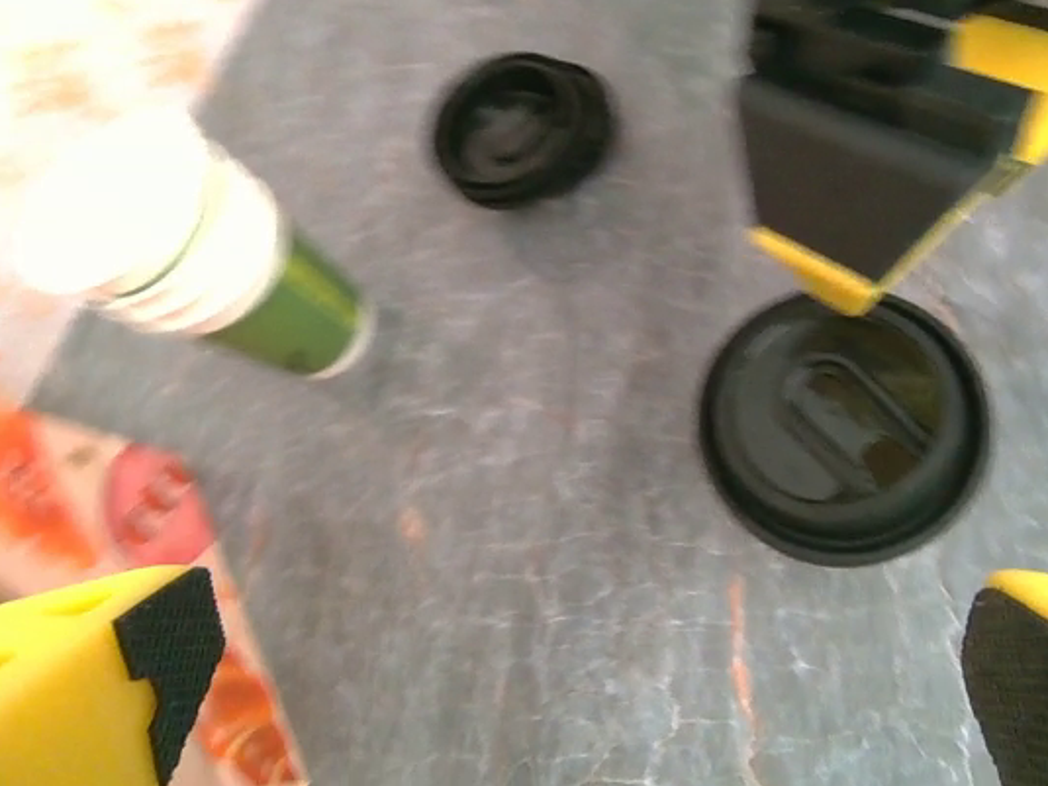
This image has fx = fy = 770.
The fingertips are 259 mm off the table.
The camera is 353 mm above the table.
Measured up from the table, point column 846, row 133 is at 208 mm.
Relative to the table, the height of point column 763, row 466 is 114 mm.
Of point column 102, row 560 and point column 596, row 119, point column 102, row 560 is higher.
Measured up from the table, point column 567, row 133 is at 39 mm.
